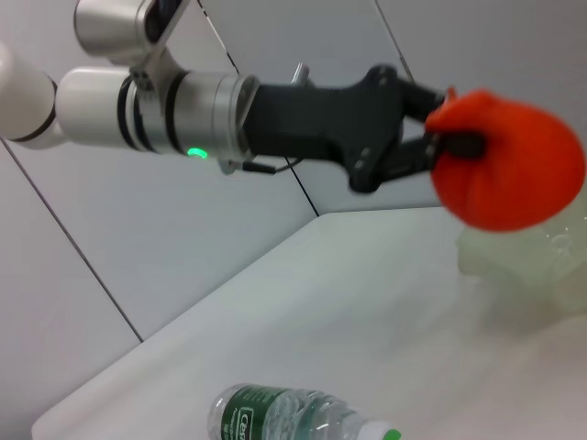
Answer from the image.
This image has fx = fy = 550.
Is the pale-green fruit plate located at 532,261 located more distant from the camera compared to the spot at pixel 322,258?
Nope.
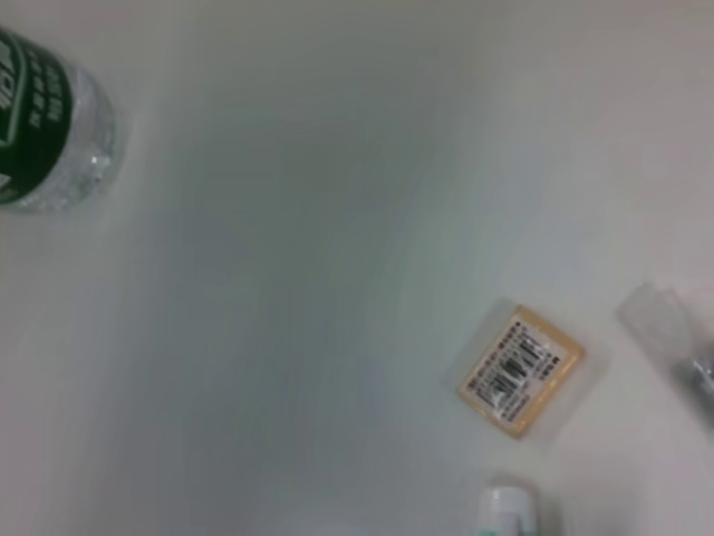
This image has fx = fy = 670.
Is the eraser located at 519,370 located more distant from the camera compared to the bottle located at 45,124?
Nope.
